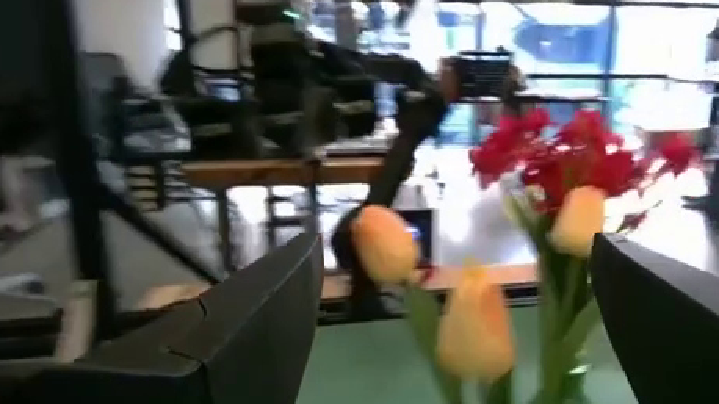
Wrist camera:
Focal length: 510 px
Prompt: how to center the jaws on the leaf at column 422, row 304? left or right, up or down, how much
Measure in meters. Roughly is fine.
Response: left: 0.01 metres; down: 0.13 metres

Prompt: how far till the fingertips are even with the rosebud at column 384, row 241
Measure in meters. Roughly is fine.
Response: about 0.16 metres

Prompt: Camera-to-leaf at column 422, row 304 range in meters? Roughly is fine.
Response: about 0.31 metres

Prompt: can u tell if the rosebud at column 384, row 241 is left or right of gripper
Response: left

